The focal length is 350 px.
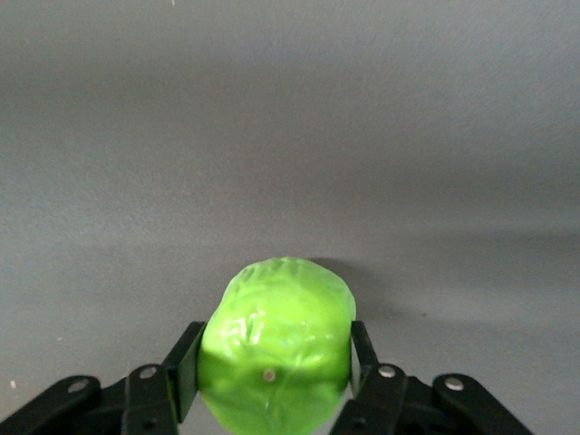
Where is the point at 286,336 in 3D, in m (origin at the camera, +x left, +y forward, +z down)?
(0.002, 0.128, 0.043)

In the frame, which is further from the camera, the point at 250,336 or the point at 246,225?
the point at 246,225

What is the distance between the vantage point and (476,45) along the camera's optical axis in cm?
19.4

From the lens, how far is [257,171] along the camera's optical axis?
20.0 centimetres

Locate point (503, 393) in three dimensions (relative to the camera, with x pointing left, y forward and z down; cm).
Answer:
(-11.7, 19.3, 9.7)

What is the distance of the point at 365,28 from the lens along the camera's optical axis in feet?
0.647

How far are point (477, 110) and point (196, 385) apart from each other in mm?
198

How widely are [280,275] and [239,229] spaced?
6.2cm

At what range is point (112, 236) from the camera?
20.4 cm

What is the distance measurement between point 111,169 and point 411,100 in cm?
17.8

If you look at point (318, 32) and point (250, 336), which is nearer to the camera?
point (250, 336)

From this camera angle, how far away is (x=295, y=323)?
0.428ft

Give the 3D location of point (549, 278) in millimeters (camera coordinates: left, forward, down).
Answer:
(-142, 192, 33)

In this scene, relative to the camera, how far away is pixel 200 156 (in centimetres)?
20.2

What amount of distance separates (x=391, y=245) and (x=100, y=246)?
0.169m

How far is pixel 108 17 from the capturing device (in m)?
0.205

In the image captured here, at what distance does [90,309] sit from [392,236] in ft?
0.594

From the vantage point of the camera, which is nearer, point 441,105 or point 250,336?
point 250,336

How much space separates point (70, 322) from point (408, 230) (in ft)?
0.669

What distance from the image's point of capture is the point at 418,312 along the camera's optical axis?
19.5 cm

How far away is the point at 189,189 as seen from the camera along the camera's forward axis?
0.663 ft
